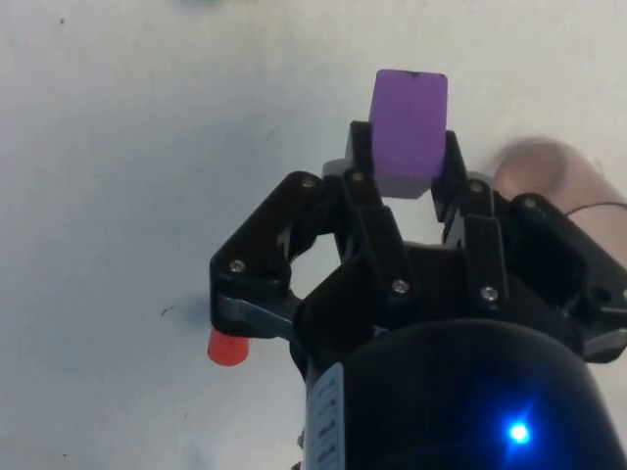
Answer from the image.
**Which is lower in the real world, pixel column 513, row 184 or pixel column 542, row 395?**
Pixel column 513, row 184.

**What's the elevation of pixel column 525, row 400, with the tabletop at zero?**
0.292 m.

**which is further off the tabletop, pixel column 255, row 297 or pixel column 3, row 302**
Pixel column 255, row 297.

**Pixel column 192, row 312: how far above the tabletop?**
0.000 m.

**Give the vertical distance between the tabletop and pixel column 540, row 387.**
0.289 m.

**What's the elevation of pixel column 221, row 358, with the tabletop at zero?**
0.062 m.

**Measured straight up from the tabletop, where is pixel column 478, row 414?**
0.295 m.

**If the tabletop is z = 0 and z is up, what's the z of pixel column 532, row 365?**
0.284 m.

